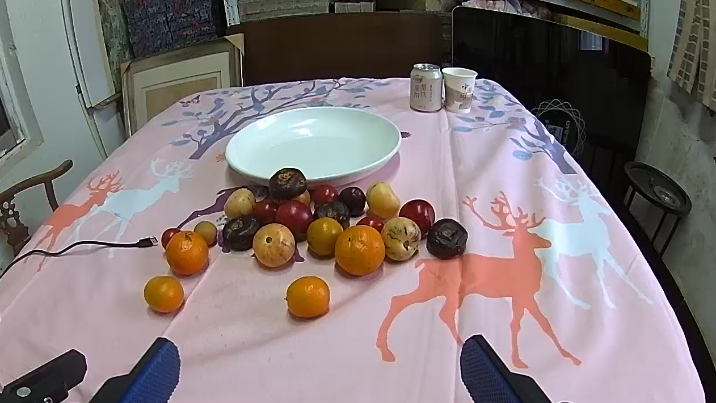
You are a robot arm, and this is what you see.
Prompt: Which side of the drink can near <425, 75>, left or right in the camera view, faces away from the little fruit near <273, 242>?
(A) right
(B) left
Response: (A)

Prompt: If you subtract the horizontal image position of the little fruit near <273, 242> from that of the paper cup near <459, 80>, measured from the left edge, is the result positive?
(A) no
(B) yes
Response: (B)

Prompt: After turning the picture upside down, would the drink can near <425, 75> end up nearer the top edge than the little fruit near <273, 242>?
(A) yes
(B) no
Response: (B)

